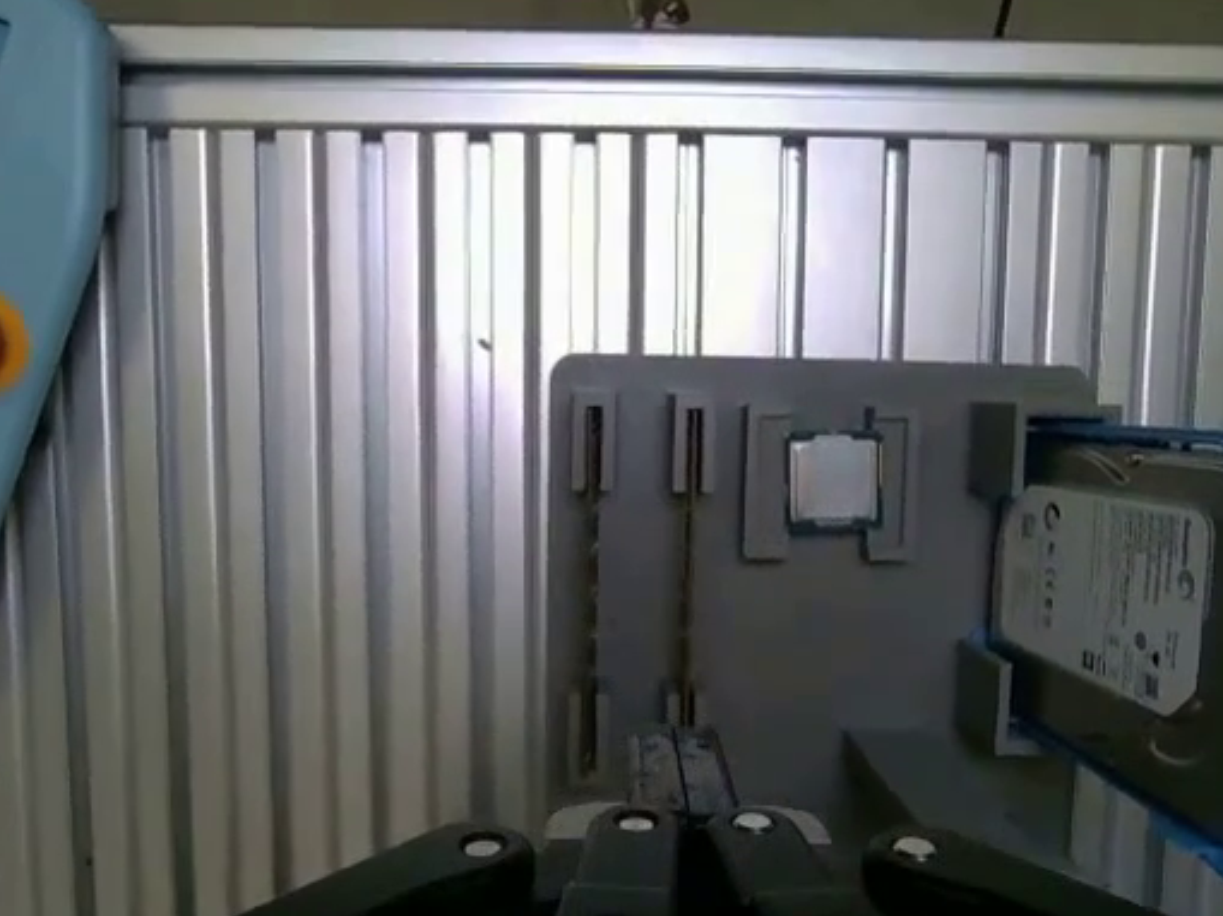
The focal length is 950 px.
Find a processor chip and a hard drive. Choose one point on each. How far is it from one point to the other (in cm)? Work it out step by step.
Processor chip: at (834, 482), depth ≈ 35.1 cm
Hard drive: at (1142, 604), depth ≈ 27.4 cm
Difference in the image plane ≈ 8.0 cm
Depth difference = 35.1 − 27.4 = 7.7 cm
Total distance = √(difference in the image plane² + depth difference²) = √(8.0² + 7.7²) = 11.1 cm
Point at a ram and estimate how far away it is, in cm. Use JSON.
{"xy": [690, 592], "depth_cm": 36.2}
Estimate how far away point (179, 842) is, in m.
0.379
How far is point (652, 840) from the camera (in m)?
0.114
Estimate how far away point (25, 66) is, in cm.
31.6
